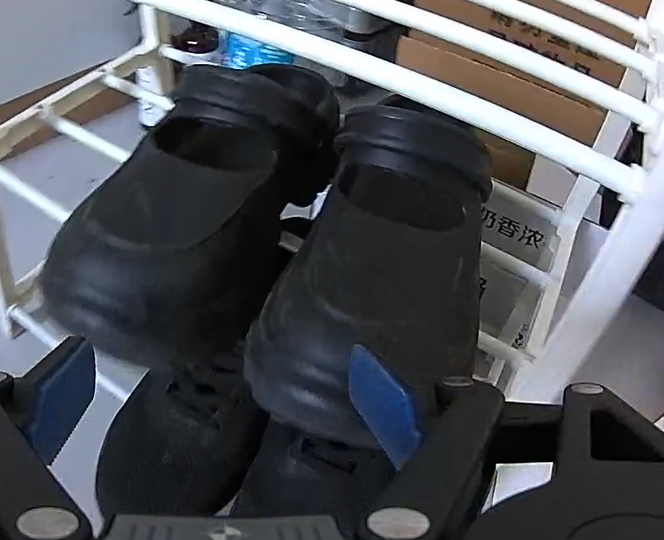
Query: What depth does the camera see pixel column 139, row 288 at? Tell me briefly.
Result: 256 millimetres.
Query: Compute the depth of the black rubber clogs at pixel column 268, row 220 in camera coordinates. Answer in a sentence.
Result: I'd estimate 304 millimetres.
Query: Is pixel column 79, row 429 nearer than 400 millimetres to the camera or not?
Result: No
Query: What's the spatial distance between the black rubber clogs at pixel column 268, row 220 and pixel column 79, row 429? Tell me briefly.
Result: Just about 298 millimetres.
